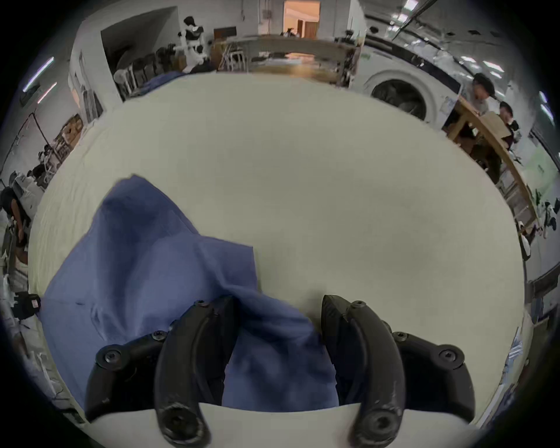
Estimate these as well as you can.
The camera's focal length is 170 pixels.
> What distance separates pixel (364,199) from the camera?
15.1 centimeters
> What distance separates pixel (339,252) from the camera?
12.6 centimeters
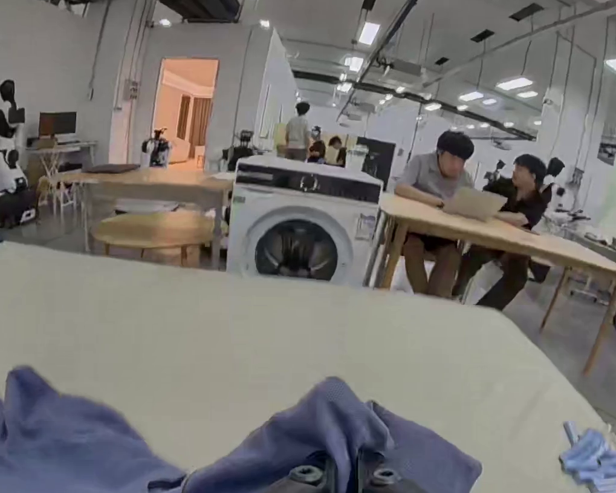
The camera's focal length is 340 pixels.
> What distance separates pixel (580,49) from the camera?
439.9 centimeters
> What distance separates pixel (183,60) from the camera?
550.1 centimeters
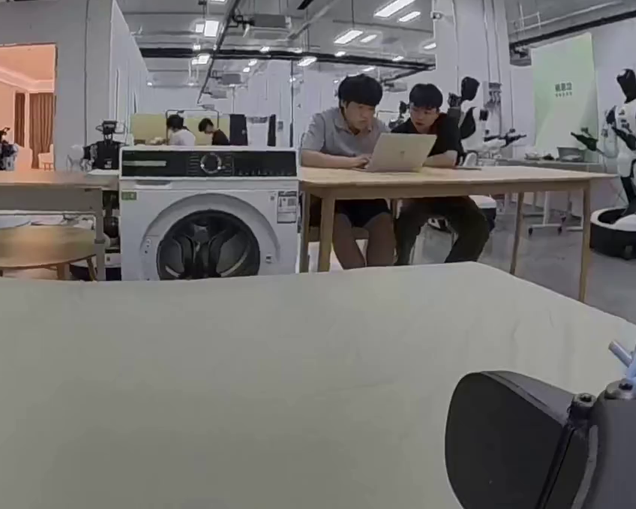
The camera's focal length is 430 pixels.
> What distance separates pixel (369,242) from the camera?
214.6 centimeters
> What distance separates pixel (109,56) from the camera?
504.9 centimeters
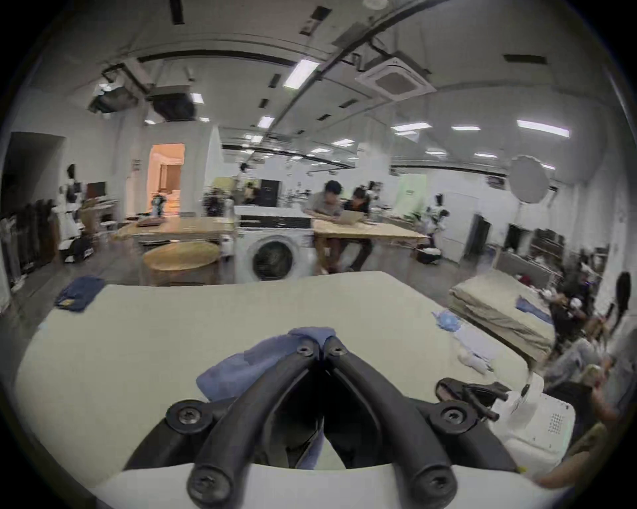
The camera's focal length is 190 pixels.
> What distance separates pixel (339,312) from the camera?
75.5 centimeters
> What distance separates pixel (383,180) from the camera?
639.3 centimeters
